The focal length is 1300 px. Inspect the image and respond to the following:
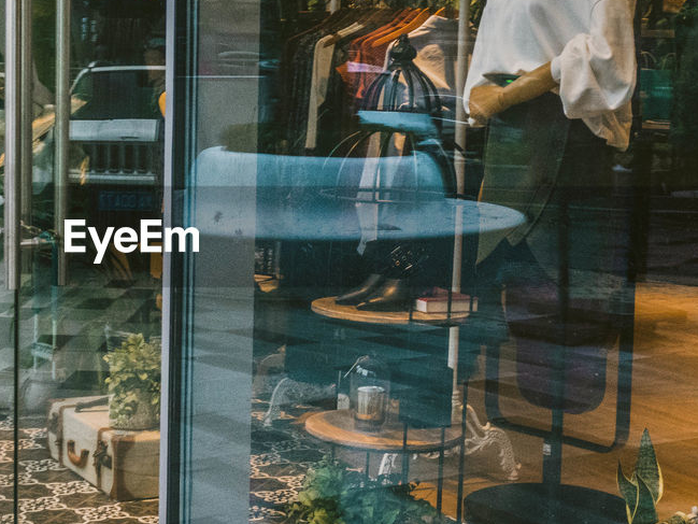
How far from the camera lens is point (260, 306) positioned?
113 inches

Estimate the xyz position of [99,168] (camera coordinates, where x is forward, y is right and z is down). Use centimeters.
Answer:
(313, -61, -23)

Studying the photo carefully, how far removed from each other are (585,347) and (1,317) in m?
1.64

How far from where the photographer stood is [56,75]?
315cm

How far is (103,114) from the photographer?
3.12 meters

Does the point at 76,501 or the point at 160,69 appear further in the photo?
the point at 76,501

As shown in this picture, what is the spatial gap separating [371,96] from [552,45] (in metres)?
0.42

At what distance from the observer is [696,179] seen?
2594 mm

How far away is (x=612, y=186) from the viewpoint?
112 inches

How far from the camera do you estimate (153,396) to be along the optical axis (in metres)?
3.26

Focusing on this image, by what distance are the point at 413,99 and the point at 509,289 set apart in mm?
479

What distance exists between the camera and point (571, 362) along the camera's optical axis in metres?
2.91

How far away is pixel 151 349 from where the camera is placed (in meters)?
3.08

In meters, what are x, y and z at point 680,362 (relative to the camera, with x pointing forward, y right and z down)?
(2.63, 0.65, 0.20)

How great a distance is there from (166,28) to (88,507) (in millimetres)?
1345

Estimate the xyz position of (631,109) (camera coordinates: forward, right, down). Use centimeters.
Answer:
(278, 59, -32)

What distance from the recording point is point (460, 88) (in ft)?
9.60

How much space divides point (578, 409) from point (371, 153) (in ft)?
2.40

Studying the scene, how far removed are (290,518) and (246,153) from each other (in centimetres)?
84

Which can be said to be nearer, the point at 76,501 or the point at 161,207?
the point at 161,207

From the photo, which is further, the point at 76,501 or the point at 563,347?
the point at 76,501
